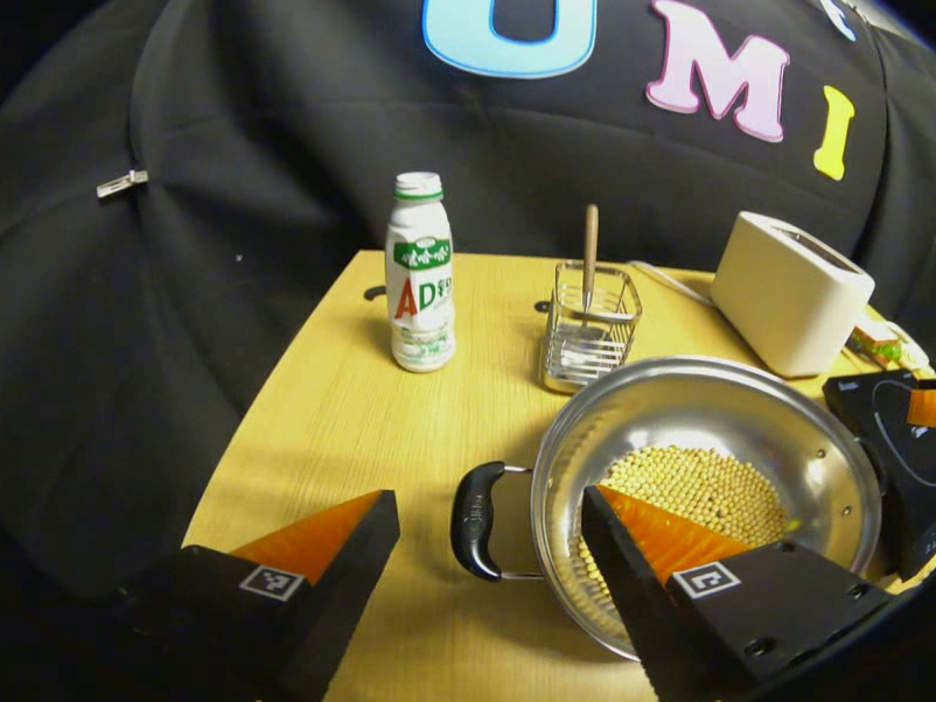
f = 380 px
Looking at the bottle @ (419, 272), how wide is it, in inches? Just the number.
2.1
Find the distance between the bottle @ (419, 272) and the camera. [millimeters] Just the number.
287
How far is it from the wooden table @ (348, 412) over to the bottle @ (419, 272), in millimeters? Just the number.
145
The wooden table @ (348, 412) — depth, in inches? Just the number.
11.6
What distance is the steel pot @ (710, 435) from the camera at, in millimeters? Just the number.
275
